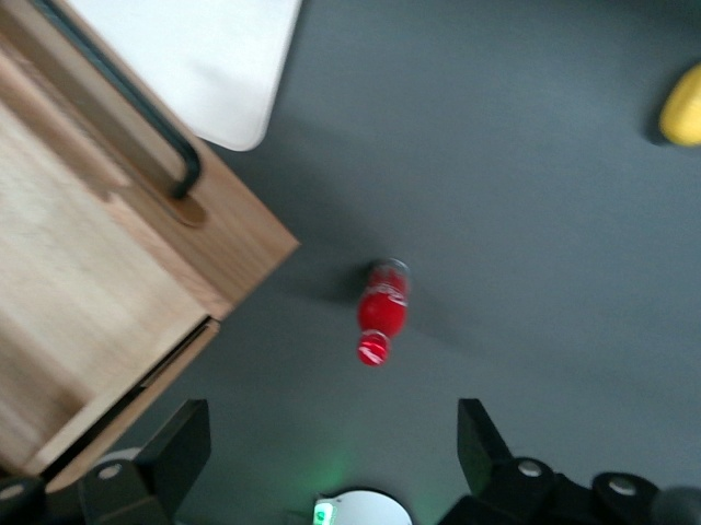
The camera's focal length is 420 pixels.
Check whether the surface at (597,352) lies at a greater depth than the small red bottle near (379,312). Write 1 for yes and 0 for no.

1

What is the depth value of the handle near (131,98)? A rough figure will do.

The handle near (131,98) sits about 24 cm away.

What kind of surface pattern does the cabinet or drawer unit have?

It has a light brown wood grain pattern.

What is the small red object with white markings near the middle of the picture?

It is a small red bottle with a red cap.

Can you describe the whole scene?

A gripper's black fingers reach in from the bottom edge over a plain grey surface. A small red bottle stands near the middle, with a wooden unit with a dark handle on the left and a flat white item with rounded corners behind it. Part of a yellow object shows at the right edge, and a white rounded device with a green light is at the bottom.

